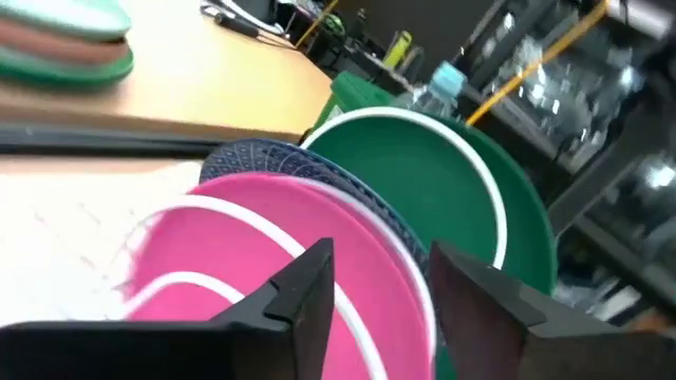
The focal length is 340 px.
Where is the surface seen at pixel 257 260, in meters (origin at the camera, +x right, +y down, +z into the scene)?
(-0.048, 0.038, 0.195)

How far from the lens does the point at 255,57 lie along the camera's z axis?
109.4cm

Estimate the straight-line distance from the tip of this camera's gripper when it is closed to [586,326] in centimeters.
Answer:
6.3

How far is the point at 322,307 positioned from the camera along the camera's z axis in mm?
82

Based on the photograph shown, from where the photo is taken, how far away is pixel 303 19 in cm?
284.3

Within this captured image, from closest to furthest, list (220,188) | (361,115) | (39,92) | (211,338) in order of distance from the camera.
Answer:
(211,338), (220,188), (361,115), (39,92)

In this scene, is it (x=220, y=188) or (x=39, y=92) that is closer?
(x=220, y=188)

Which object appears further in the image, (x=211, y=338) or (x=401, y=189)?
(x=401, y=189)

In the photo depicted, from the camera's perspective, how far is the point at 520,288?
0.07m

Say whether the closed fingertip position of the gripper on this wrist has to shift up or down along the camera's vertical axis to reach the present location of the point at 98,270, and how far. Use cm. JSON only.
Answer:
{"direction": "down", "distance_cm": 4.5}

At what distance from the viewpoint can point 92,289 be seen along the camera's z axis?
10.41 inches

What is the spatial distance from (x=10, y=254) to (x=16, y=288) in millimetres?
30

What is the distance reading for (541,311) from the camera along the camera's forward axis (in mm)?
60

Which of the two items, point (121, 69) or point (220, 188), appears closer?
point (220, 188)

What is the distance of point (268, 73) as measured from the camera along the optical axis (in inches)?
41.44

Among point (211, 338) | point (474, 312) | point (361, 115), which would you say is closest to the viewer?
point (211, 338)

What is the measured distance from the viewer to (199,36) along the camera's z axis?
92.5cm

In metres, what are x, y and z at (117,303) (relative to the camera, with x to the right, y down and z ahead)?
(-0.177, 0.087, 0.269)

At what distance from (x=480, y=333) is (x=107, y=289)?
0.984 ft

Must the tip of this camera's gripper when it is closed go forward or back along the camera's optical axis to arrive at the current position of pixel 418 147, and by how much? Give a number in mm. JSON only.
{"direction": "forward", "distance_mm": 161}

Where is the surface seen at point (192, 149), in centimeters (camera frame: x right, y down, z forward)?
(-21.5, -6.4, 49.4)

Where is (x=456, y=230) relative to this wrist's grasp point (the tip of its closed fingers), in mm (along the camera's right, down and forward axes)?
(78, 9, 150)

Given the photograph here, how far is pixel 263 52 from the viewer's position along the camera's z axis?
47.73 inches

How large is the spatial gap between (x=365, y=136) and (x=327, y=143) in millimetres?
33

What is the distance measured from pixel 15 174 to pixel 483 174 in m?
0.40

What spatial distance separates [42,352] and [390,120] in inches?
10.23

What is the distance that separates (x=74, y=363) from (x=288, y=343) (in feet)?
0.09
